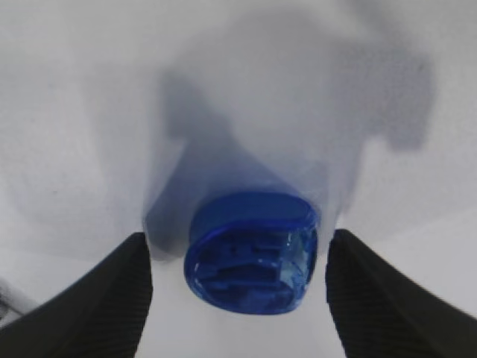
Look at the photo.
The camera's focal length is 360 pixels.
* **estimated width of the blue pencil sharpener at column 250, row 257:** 4.0 cm
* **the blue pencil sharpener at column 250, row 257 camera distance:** 10.7 cm
